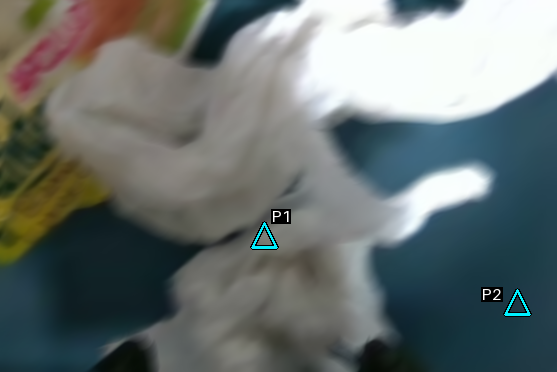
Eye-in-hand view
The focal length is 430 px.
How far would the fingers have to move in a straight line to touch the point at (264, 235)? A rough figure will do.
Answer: 1 inch
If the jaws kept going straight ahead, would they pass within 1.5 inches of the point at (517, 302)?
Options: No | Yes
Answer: No
